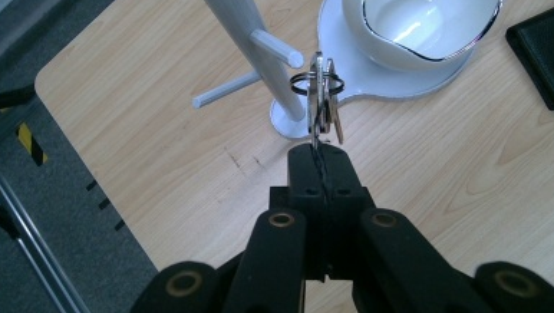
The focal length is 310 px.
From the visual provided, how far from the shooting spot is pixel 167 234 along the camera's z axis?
0.36 meters

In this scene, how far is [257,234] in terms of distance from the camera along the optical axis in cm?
6.8

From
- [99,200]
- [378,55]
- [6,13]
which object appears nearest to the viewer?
[378,55]

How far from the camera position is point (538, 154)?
0.979ft

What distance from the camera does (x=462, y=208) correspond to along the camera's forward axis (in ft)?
1.00

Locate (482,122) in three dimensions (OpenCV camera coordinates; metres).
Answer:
(0.211, -0.034, 0.312)

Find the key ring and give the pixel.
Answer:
[317,85]

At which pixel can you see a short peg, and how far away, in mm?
[277, 48], 139 mm

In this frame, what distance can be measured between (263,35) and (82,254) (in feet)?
4.04

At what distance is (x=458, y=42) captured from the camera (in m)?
0.28

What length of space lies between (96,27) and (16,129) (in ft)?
3.65

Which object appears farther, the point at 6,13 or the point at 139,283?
the point at 6,13

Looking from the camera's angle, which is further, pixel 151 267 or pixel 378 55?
pixel 151 267

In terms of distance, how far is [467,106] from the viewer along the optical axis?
0.32 metres

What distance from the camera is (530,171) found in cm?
29.8

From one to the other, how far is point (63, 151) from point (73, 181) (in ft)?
0.41

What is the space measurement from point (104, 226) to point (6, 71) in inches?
29.70

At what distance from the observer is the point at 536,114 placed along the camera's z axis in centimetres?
30.4

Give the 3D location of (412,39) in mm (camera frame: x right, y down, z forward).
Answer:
(142, -123, 320)
